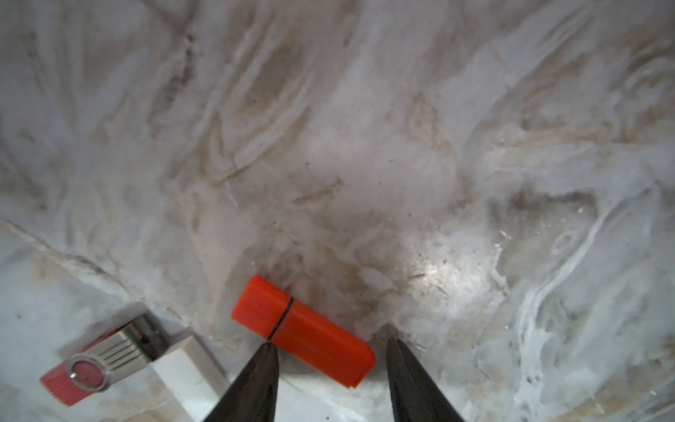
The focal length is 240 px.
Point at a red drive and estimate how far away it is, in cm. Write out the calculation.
Position in the image: (123, 350)
Edges: (92, 343), (114, 382)
Apparent size = sqrt((114 - 92)^2 + (382 - 343)^2) = 45 px
Actual size ≈ 1.7 cm
Distance from the camera = focal length * actual size / apparent size = 240 * 1.7 / 45 = 9.1 cm
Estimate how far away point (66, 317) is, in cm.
10.0
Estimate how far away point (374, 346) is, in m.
0.094
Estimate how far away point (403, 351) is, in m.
0.085
